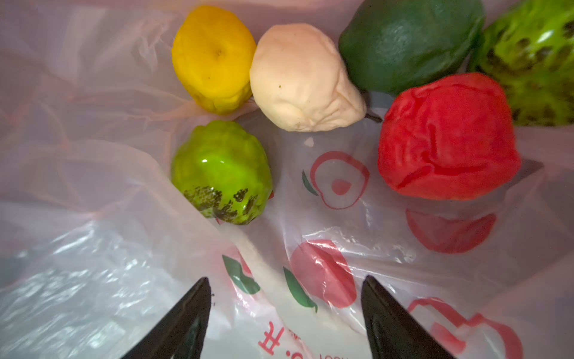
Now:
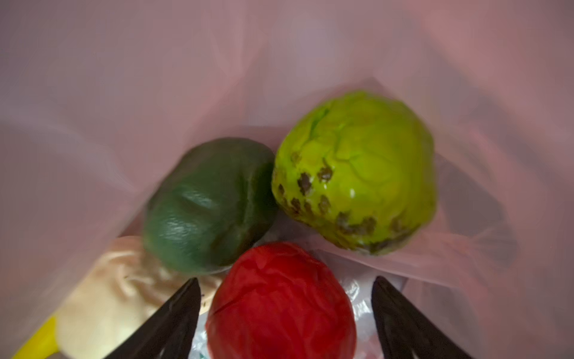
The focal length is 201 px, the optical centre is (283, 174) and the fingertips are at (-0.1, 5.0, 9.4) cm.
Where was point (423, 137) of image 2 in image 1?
out of view
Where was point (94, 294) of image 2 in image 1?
[306, 39]
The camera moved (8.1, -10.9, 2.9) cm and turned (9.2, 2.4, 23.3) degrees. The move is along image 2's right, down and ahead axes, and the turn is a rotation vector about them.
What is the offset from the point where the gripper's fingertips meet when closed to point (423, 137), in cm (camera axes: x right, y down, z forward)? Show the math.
Same point in image 1: out of view, so can't triangulate
Depth by eye ≈ 8.2 cm
Right of the camera = (x - centre x) * depth / focal length = (423 - 283) * 8.2 / 201 = 5.7 cm
Down from the camera = (y - centre y) * depth / focal length = (137 - 174) * 8.2 / 201 = -1.5 cm
From the fingertips = (right, down, depth) - fingertips = (5.7, -1.5, 8.2) - (-0.1, 5.0, 9.4) = (5.8, -6.5, -1.2) cm
Between the fingers? no
